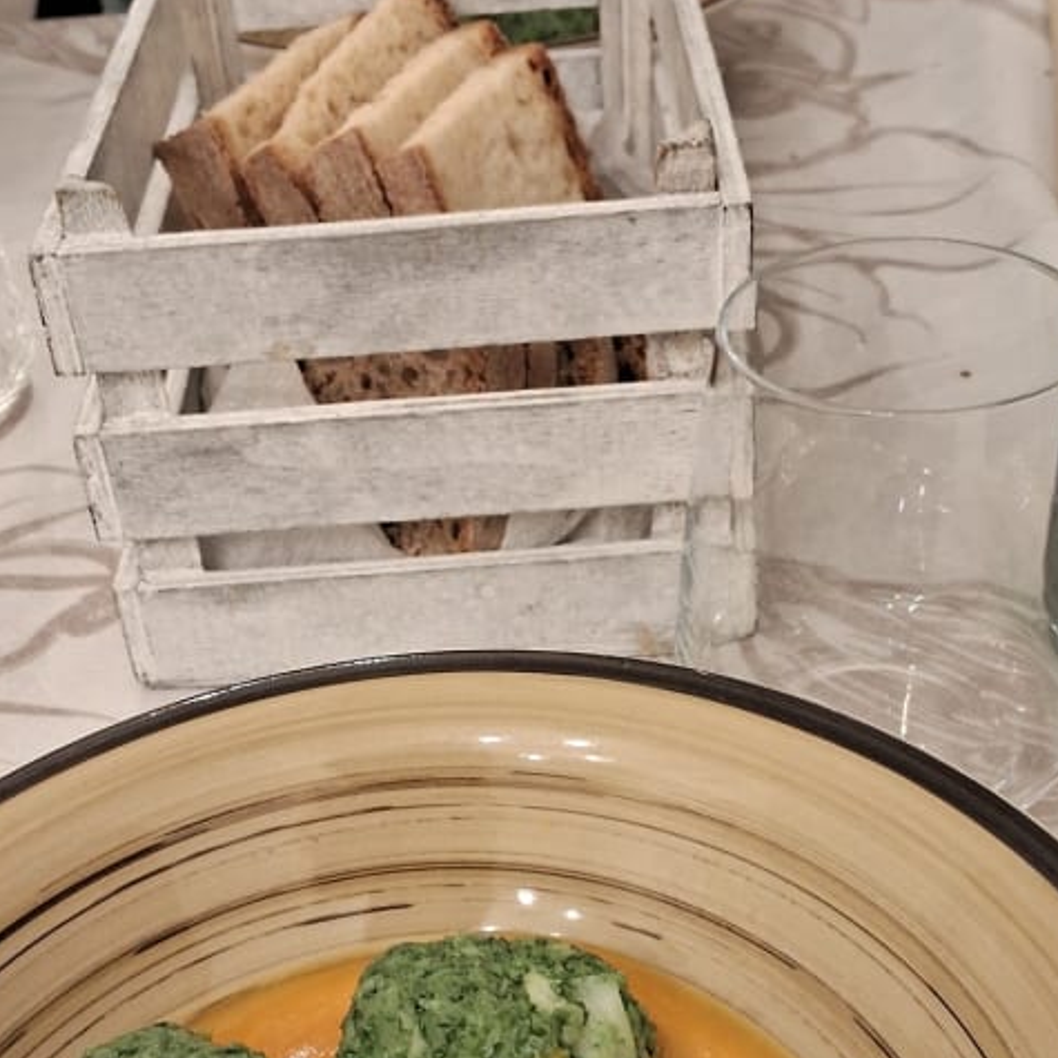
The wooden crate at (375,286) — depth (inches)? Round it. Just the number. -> 19
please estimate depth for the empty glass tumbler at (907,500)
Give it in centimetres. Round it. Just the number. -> 47
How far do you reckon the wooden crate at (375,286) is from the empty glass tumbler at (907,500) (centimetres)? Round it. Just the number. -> 11
